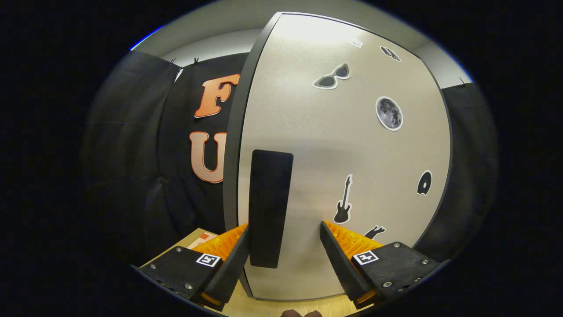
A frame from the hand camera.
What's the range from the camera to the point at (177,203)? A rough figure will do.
68 centimeters

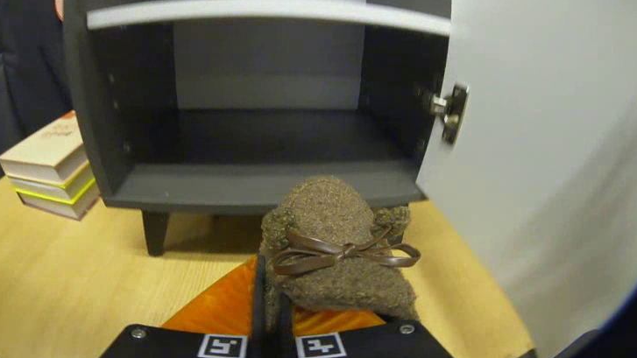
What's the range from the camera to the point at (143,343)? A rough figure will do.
6 centimeters

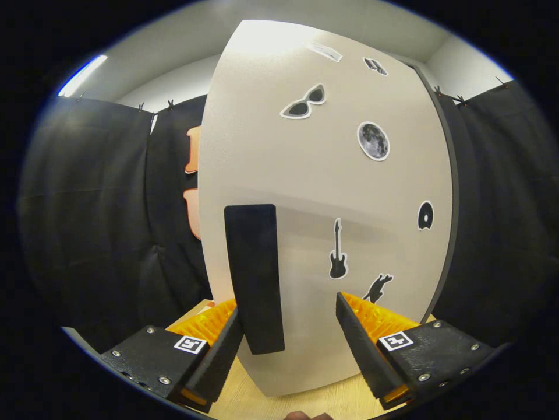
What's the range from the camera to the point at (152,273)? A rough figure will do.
77 centimeters

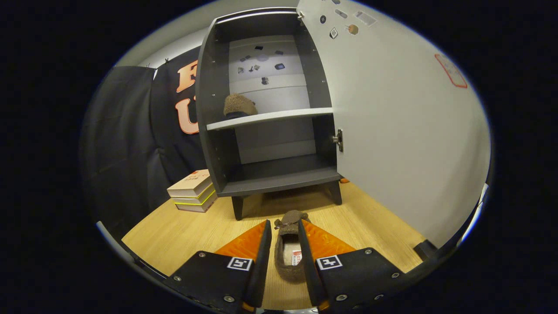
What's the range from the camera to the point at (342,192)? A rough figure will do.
44 centimeters

